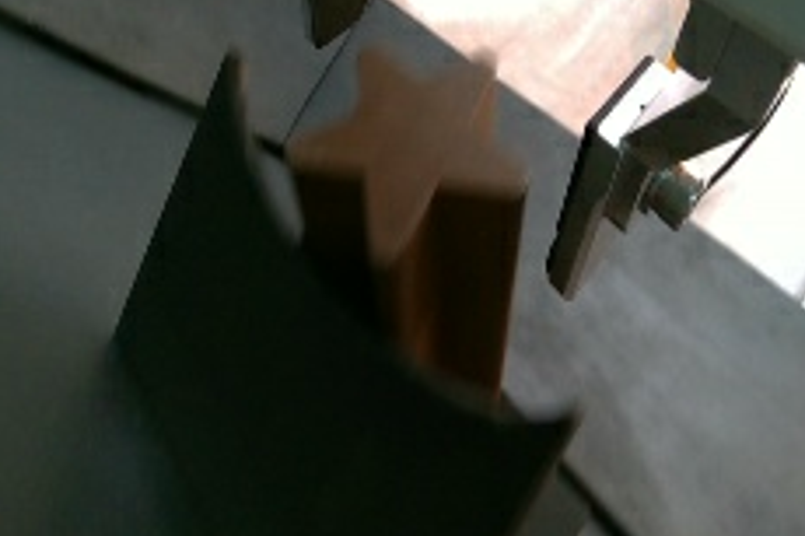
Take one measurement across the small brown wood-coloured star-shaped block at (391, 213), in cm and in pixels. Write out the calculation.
Actual size ~ 5.0 cm
Edge pixels: (302, 201), (520, 232)
Size in pixels = sqrt((520 - 302)**2 + (232 - 201)**2) = 220 px
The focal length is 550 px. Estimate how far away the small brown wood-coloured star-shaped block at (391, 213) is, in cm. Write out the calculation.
Depth = focal length * actual size / size in pixels = 550 * 5.0 / 220 = 12.5 cm
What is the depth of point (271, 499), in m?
0.128
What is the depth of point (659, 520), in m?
0.293
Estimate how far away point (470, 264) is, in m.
0.131
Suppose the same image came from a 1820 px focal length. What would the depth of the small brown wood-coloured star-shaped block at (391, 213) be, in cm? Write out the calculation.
Depth = focal length * actual size / size in pixels = 1820 * 5.0 / 220 = 41.4 cm
